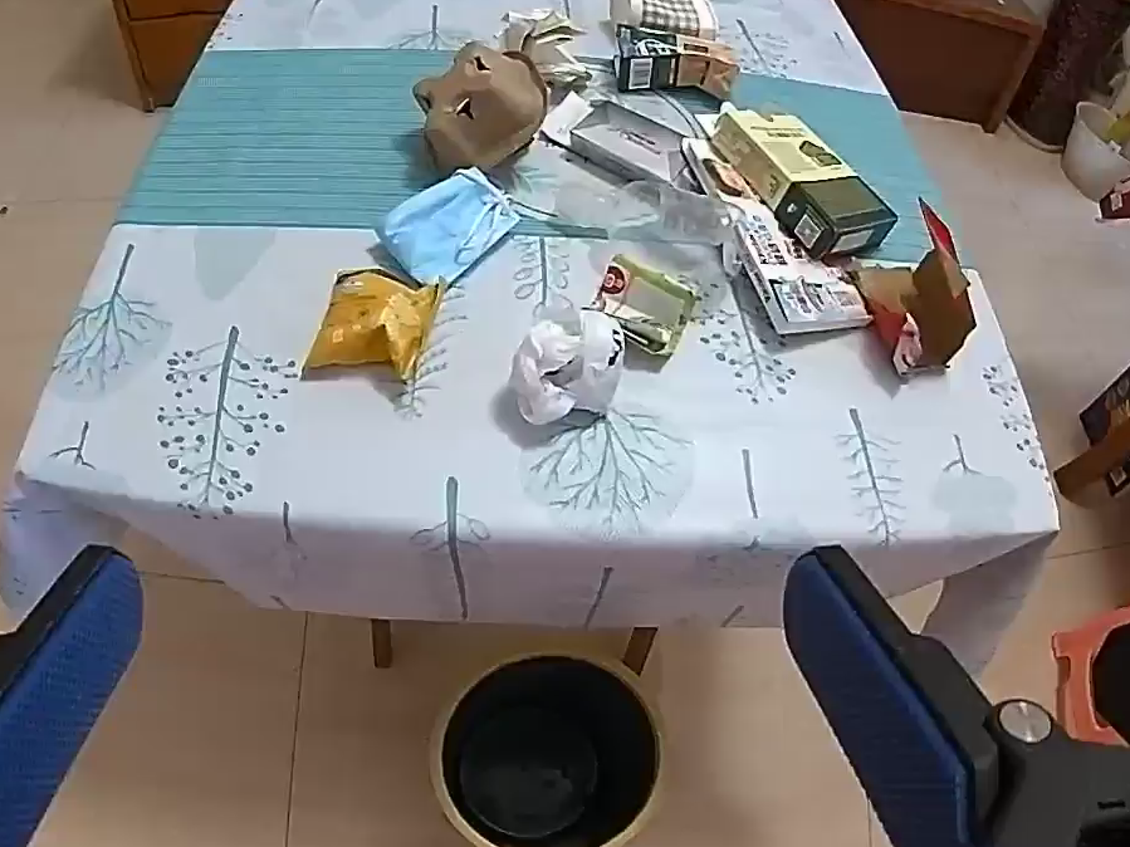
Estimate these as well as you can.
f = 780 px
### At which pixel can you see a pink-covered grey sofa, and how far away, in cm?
I can't find the pink-covered grey sofa in this picture.

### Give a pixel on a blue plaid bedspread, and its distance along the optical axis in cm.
The camera can't see the blue plaid bedspread from here.

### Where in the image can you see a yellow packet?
(368, 324)

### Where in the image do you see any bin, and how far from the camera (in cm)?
(548, 762), 87.6 centimetres

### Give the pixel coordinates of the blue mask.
(448, 228)

